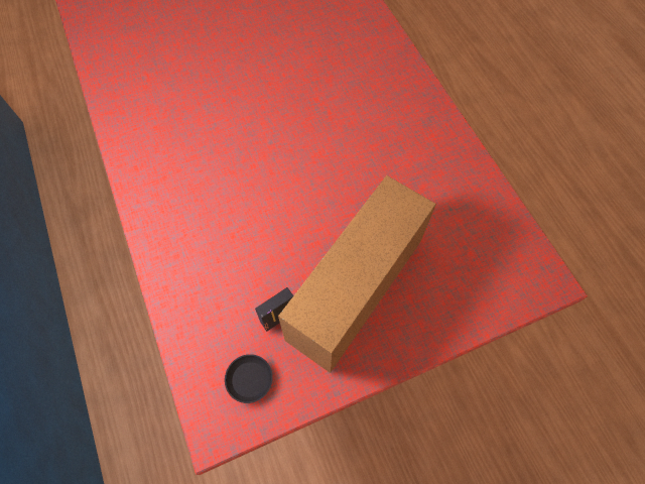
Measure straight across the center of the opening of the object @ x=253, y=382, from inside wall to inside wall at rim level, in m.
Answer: 0.064 m.
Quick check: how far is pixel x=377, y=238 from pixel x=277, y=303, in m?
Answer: 0.164 m.
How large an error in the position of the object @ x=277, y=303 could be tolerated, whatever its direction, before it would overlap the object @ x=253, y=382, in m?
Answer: 0.039 m.
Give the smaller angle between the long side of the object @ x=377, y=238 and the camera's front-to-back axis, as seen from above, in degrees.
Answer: 35°.
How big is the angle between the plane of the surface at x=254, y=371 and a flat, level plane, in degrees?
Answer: 0°.
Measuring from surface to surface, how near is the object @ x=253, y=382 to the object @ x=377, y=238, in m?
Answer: 0.041 m.
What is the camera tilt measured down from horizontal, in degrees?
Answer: 65°.
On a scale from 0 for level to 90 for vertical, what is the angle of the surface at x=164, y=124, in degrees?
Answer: 0°.
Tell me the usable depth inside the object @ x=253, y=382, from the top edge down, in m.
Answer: 0.009 m.
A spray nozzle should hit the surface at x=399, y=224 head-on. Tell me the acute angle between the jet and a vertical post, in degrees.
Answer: 0°.
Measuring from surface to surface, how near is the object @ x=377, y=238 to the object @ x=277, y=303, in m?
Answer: 0.012 m.
